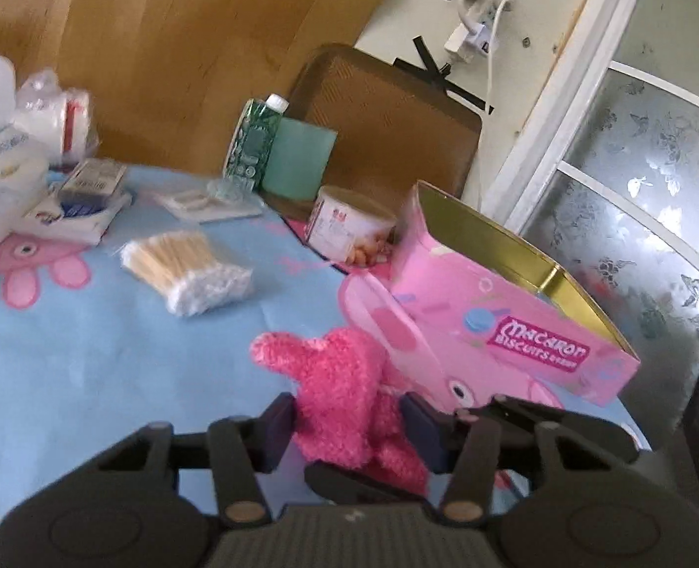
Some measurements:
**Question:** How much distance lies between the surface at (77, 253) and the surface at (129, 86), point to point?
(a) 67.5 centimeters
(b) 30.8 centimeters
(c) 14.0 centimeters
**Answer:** b

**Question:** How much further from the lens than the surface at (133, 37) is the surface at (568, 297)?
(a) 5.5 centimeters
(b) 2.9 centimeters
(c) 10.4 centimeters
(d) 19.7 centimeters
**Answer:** d

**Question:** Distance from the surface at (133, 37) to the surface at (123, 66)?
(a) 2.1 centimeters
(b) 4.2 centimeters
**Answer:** b

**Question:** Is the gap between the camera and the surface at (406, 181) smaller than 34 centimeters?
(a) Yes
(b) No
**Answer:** b

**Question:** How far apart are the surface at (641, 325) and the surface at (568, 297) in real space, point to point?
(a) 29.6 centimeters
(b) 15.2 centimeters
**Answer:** b

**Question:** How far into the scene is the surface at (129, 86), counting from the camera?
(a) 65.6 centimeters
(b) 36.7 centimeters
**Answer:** b

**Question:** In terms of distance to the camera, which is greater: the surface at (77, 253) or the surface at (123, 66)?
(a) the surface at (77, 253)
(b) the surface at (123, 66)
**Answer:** b

